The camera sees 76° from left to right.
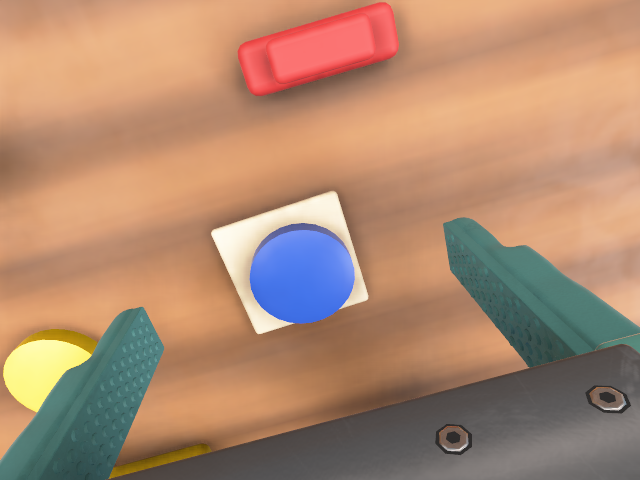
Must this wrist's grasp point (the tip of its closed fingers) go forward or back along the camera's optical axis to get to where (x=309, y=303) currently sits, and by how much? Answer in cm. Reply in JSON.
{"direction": "forward", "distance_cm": 2.4}

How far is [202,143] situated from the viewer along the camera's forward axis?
16.0 cm

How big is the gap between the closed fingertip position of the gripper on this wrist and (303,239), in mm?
22

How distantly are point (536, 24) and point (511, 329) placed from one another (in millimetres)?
118

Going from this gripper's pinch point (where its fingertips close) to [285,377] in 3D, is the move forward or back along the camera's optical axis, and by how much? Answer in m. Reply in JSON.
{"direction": "forward", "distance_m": 0.055}

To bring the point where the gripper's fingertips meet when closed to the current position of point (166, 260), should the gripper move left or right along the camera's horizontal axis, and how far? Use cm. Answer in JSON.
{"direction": "left", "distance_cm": 5.8}

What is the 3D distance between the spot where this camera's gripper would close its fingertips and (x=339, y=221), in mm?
37

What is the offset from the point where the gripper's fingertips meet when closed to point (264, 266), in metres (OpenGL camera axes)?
(-0.015, 0.007, -0.015)

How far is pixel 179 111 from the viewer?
155 millimetres

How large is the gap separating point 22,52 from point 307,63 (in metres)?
0.100

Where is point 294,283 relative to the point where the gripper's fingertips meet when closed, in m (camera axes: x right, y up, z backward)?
(-0.003, -0.001, -0.019)

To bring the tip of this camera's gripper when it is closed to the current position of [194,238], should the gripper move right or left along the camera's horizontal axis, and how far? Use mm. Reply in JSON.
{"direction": "left", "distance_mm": 45}

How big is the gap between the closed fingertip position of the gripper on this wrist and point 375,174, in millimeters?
57

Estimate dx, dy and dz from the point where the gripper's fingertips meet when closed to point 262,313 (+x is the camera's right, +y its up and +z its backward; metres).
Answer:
(-0.018, -0.016, -0.035)

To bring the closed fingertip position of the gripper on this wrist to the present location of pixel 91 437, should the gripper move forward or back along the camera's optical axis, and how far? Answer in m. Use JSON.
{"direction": "back", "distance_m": 0.047}

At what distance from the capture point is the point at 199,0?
142mm

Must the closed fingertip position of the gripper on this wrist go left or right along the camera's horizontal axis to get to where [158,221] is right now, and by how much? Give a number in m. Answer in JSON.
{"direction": "left", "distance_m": 0.059}

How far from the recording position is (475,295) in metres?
0.129

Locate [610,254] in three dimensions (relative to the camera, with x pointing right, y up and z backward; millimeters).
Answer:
(137, -7, -195)

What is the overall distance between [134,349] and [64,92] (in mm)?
96
